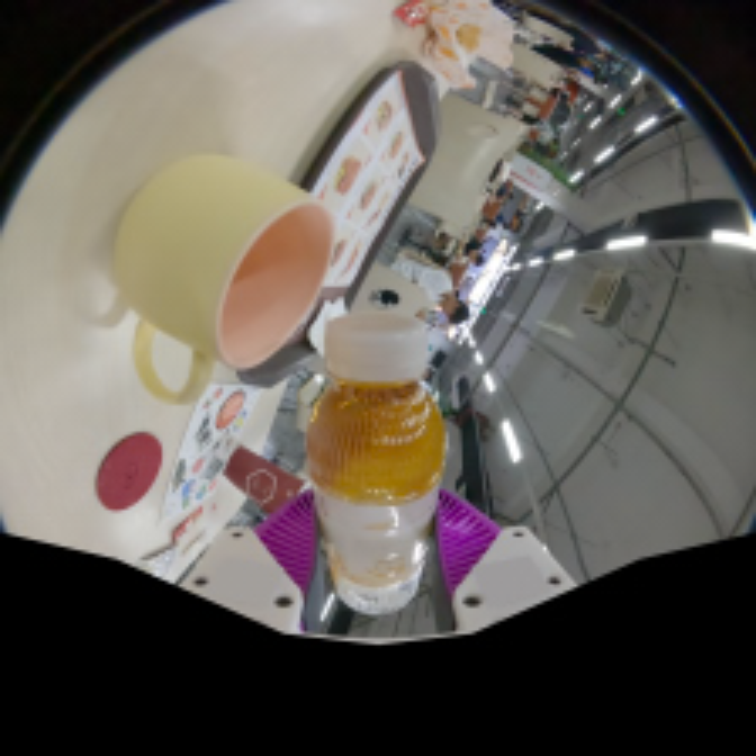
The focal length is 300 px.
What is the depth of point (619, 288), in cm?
305.5
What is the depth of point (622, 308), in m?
3.167
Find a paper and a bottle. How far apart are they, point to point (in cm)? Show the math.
Paper: pixel (217, 420), depth ≈ 30.9 cm
Bottle: pixel (376, 440), depth ≈ 9.2 cm
Gap across the image ≈ 19.2 cm
Depth gap = 30.9 - 9.2 = 21.7 cm
Distance = √(gap across the image² + depth gap²) = √(19.2² + 21.7²) = 29.0 cm
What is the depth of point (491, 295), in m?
7.389
